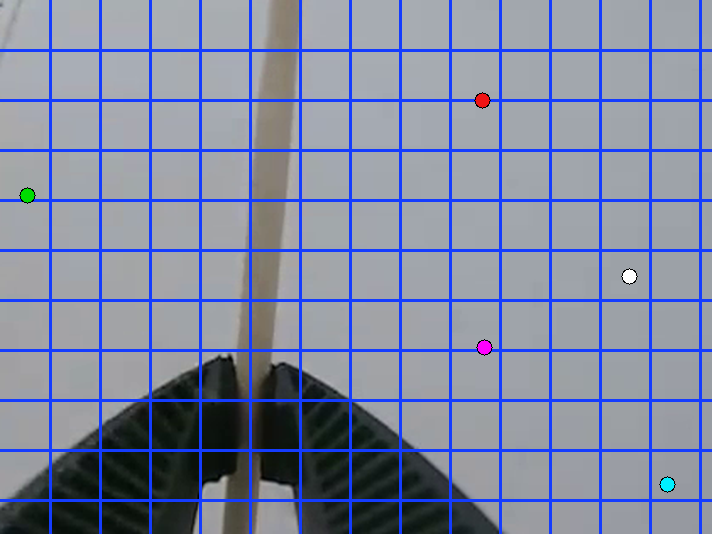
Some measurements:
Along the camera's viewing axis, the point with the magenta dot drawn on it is 0.335 m out.
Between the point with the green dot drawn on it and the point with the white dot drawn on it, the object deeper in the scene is the point with the green dot drawn on it.
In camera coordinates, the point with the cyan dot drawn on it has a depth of 0.308 m.
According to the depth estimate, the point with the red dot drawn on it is 0.345 m from the camera.
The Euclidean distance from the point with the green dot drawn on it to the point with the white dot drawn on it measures 0.318 m.
